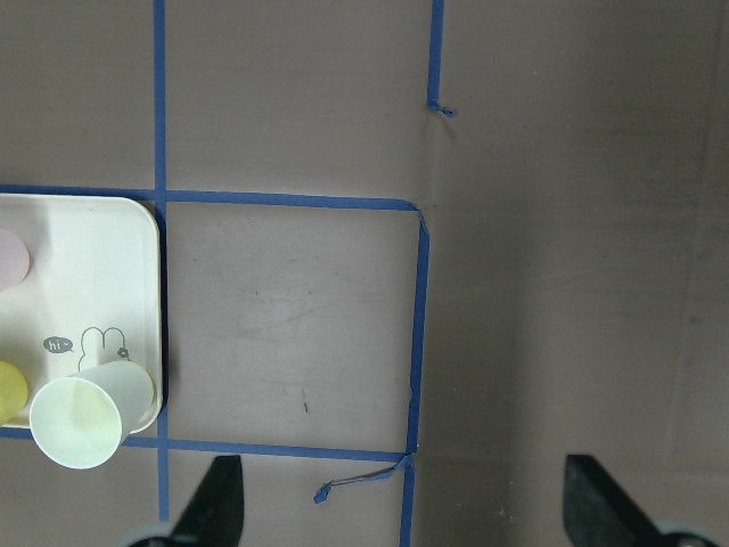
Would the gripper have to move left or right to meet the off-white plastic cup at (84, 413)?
Left.

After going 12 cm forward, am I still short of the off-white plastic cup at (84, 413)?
Yes.

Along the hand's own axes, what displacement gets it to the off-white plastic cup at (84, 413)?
Left by 27.1 cm, then down by 10.2 cm, then forward by 30.6 cm.

